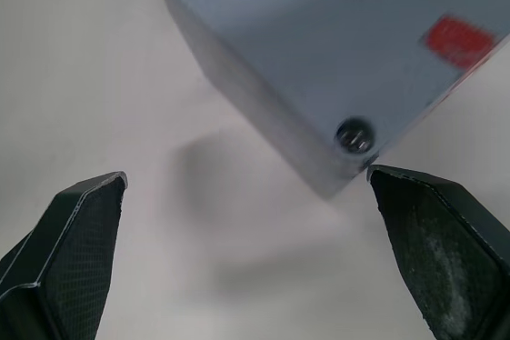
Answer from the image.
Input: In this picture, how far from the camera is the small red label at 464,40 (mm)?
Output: Roughly 79 millimeters.
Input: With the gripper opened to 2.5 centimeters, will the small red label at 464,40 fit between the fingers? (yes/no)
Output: yes
